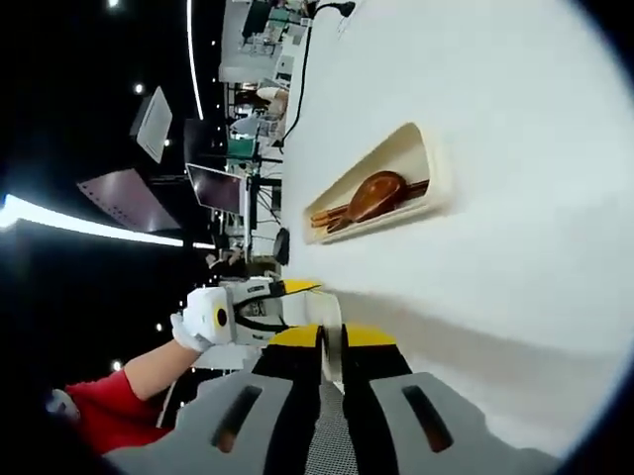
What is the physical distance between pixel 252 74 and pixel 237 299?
6.184 metres

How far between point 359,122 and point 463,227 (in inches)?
6.52

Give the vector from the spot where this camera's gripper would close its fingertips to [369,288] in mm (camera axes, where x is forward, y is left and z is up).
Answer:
(56, -27, 3)

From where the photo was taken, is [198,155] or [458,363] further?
[198,155]

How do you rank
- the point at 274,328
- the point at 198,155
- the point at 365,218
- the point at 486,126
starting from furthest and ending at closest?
the point at 198,155 > the point at 274,328 > the point at 365,218 > the point at 486,126

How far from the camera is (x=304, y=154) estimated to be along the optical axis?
1.373 feet

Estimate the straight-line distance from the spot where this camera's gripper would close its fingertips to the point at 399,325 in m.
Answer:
0.048

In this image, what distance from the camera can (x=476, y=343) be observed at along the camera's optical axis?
79 mm

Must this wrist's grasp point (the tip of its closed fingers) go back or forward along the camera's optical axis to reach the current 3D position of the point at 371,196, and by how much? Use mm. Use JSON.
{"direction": "forward", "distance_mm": 27}

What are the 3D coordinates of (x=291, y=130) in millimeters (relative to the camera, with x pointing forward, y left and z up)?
(561, 108, 297)

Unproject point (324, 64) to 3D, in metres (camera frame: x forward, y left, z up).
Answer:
(0.329, 0.008, 0.339)

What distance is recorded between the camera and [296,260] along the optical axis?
1.460ft

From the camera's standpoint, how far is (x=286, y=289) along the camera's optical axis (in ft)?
0.882

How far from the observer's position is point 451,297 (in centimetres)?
10.2

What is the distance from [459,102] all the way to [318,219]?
8.95 inches

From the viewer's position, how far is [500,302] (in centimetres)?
7.2

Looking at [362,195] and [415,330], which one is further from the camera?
[362,195]

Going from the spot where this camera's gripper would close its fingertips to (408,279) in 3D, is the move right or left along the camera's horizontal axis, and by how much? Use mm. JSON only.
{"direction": "right", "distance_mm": 45}

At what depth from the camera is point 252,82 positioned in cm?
443.8

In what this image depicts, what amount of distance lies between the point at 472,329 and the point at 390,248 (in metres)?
0.089

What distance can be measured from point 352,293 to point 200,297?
0.180 metres

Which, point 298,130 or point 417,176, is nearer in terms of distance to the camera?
point 417,176

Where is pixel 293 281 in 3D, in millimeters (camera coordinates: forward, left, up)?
(278, 47, -70)

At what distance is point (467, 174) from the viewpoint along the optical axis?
9.5 centimetres

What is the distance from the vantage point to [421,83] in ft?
0.384

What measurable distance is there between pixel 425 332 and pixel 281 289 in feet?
0.653

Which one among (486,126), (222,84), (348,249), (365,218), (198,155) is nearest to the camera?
(486,126)
